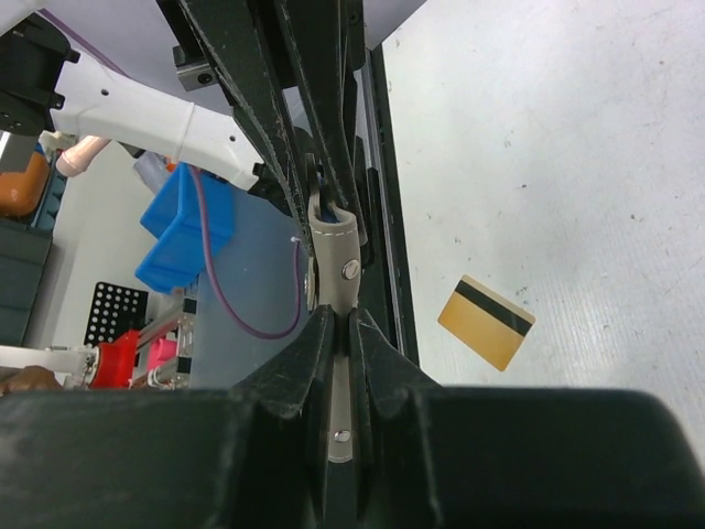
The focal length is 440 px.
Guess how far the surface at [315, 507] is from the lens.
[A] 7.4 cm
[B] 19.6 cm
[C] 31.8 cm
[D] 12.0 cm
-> A
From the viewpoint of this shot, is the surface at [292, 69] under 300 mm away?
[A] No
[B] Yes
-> B
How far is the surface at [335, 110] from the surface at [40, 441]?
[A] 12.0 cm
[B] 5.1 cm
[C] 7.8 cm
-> A
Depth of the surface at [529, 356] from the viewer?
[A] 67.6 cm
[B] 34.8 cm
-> B
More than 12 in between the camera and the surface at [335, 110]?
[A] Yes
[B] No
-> B
